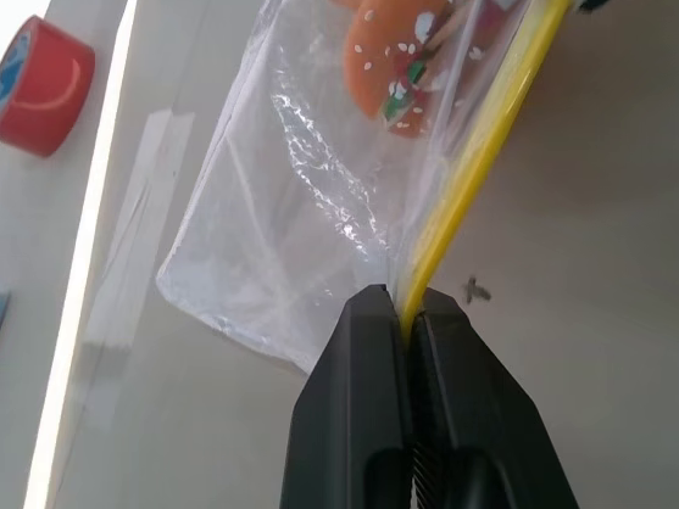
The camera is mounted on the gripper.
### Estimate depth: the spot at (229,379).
7.3 in.

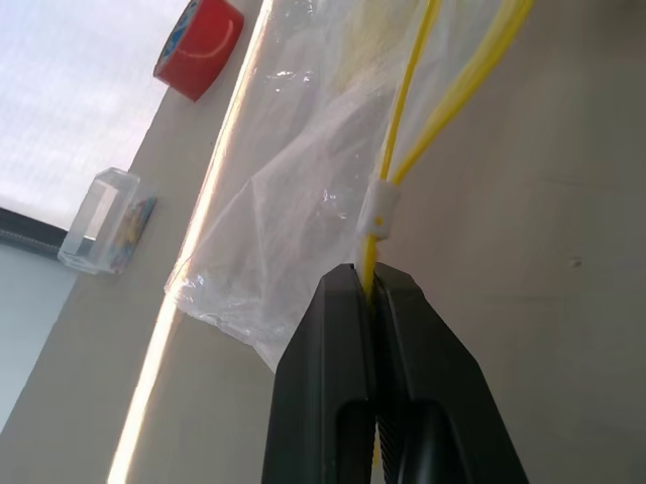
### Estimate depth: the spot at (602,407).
3.1 in.

